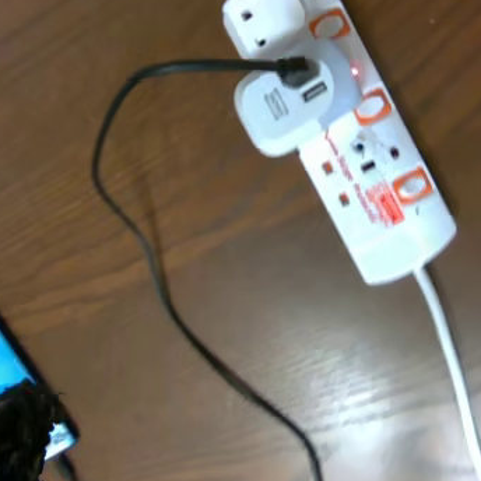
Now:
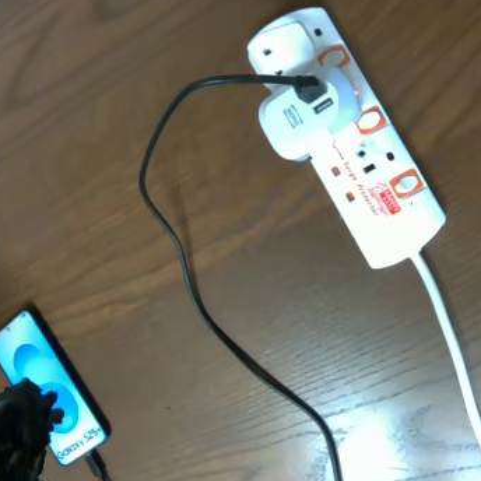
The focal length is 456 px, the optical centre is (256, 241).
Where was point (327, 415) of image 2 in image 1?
[312, 433]
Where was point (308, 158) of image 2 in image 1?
[295, 151]
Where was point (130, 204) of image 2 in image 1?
[90, 193]
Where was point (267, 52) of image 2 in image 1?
[247, 15]
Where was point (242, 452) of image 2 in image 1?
[219, 463]
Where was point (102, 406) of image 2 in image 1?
[70, 409]
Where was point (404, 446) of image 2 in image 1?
[394, 467]
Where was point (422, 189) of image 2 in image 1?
[430, 193]
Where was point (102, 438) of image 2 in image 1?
[70, 442]
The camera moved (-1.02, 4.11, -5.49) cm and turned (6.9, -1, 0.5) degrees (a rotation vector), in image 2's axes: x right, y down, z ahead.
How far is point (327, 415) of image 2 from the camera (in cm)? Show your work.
In image 1: (312, 433)
Lens distortion: small
Without the rotation = (312, 433) rotated by (-6.9, 1, -0.5) degrees = (326, 501)
Parallax in y = 501 - 415 = 86 px
Pixels from centre = 501 - 241 = 260 px
Depth = (focal length · move down - pixels from centre · move ahead) / parallax = (456 · 4.11 - 260 · (-5.49)) / 86 = (1874.16 - (-1427.4)) / 86 = 3301.56 / 86 = 38.4 cm
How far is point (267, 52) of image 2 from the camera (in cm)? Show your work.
In image 1: (247, 15)
Lens distortion: small
Without the rotation = (247, 15) rotated by (-6.9, 1, -0.5) degrees = (254, 80)
Parallax in y = 80 - 52 = 28 px
Pixels from centre = 80 - 241 = -161 px
Depth = (focal length · move down - pixels from centre · move ahead) / parallax = (456 · 4.11 - (-161) · (-5.49)) / 28 = (1874.16 - 883.89) / 28 = 990.27 / 28 = 35.4 cm
